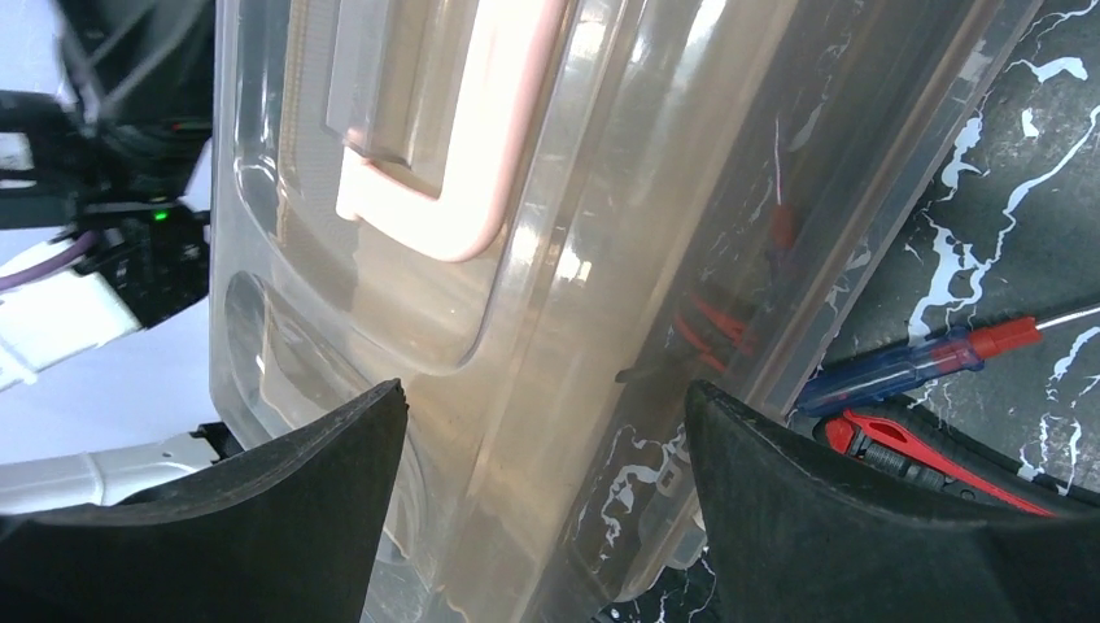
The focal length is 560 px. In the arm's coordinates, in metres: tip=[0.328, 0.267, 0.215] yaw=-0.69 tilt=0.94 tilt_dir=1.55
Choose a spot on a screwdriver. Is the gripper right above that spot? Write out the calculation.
Screwdriver: at (887, 373)
Going straight down, the gripper lands at: (526, 382)
Offset right in the image: about 0.059 m
Offset up in the image: about -0.032 m
Image right, in the arm's axes = (cos(yaw), sin(yaw)) = (cos(-0.69), sin(-0.69)) = (0.771, -0.637)
Image up, in the arm's axes = (-sin(yaw), cos(yaw)) = (0.637, 0.771)
Move = offset right * image right + offset up * image up = 0.059 * (0.771, -0.637) + (-0.032) * (0.637, 0.771) = (0.025, -0.062) m
Target = tip + move = (0.328, 0.267) + (0.025, -0.062) = (0.353, 0.205) m
Length of the move = sqrt(0.025^2 + (-0.062)^2) = 0.067 m
Lined up (within 0.02 m)? 0.067 >= 0.02, so no
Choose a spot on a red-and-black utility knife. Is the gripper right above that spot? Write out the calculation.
Red-and-black utility knife: at (907, 444)
Going straight down, the gripper lands at: (526, 382)
Offset right in the image: about 0.071 m
Offset up in the image: about -0.062 m
Image right, in the arm's axes = (cos(yaw), sin(yaw)) = (cos(-0.69), sin(-0.69)) = (0.771, -0.637)
Image up, in the arm's axes = (-sin(yaw), cos(yaw)) = (0.637, 0.771)
Move = offset right * image right + offset up * image up = 0.071 * (0.771, -0.637) + (-0.062) * (0.637, 0.771) = (0.015, -0.093) m
Target = tip + move = (0.328, 0.267) + (0.015, -0.093) = (0.343, 0.174) m
Length of the move = sqrt(0.015^2 + (-0.093)^2) = 0.094 m
Lined up (within 0.02 m)? 0.094 >= 0.02, so no
